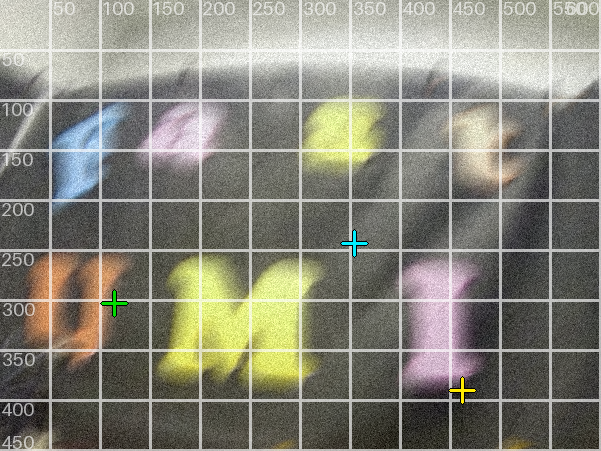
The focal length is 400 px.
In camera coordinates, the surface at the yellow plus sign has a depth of 75.3 cm.
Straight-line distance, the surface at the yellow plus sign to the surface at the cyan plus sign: 47.4 cm.
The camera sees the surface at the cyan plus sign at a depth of 92.4 cm.
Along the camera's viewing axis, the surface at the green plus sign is 90.5 cm out.
